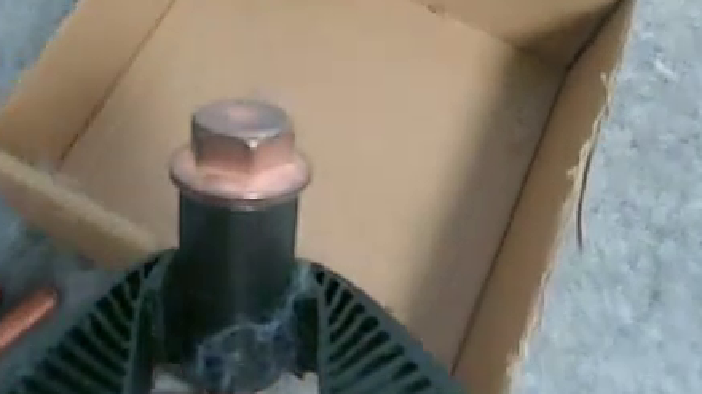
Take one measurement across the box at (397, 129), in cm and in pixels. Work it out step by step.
True size ≈ 15.8 cm
Opposite edges: (75, 7), (576, 198)
Apparent size = √((576 − 75)² + (198 − 7)²) = 536 px
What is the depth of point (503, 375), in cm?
18.5
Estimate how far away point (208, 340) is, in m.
0.110
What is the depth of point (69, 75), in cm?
23.1
